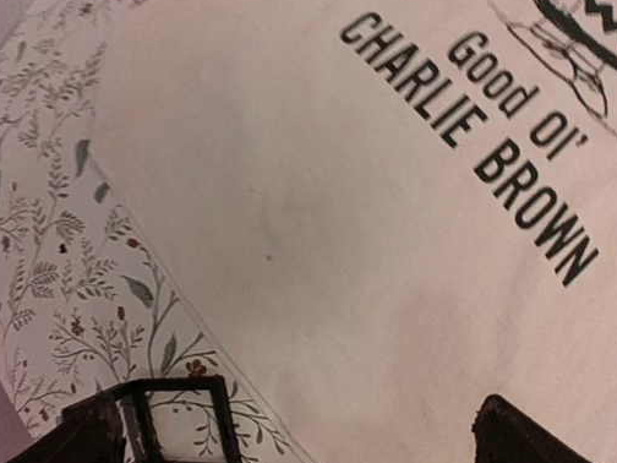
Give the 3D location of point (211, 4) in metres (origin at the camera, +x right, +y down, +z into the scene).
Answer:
(-0.072, -0.168, 0.272)

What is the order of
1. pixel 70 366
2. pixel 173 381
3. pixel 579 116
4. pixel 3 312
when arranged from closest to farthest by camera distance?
1. pixel 579 116
2. pixel 173 381
3. pixel 70 366
4. pixel 3 312

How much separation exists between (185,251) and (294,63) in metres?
0.141

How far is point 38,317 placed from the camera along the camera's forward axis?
0.943ft

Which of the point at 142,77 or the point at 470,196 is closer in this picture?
the point at 470,196

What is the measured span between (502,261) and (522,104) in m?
0.094

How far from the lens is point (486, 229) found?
220 millimetres

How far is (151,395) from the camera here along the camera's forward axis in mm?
254

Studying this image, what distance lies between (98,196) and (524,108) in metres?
0.295

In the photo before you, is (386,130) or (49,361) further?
(49,361)

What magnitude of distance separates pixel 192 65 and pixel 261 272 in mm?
152

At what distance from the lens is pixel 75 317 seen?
0.278 meters

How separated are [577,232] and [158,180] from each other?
26.7 centimetres

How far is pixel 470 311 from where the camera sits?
0.219 m

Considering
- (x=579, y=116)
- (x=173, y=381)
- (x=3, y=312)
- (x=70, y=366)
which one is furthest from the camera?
(x=3, y=312)

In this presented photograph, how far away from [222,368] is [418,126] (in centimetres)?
18.9

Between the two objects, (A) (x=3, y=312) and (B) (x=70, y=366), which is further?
(A) (x=3, y=312)

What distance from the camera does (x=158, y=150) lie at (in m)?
0.270

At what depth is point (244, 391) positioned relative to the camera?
0.245 m

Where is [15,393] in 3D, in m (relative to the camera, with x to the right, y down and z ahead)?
(-0.259, 0.149, 0.290)

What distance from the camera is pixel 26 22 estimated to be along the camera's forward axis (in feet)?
1.066

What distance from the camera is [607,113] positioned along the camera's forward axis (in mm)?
207

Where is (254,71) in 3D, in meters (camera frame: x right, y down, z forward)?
(-0.036, -0.105, 0.259)
